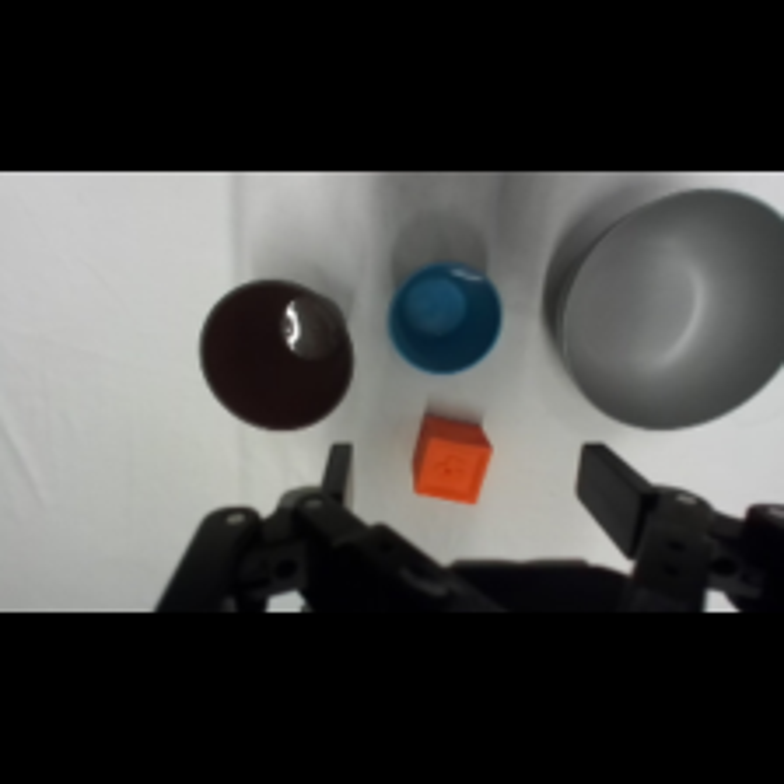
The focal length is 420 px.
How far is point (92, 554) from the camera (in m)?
0.45
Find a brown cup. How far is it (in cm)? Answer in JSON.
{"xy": [278, 355], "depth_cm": 35.4}
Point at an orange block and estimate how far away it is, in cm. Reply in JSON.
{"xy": [453, 460], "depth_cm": 35.5}
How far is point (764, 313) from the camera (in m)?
0.32
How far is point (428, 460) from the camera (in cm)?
35.4
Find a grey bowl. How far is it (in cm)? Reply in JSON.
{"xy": [673, 320], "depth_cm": 35.8}
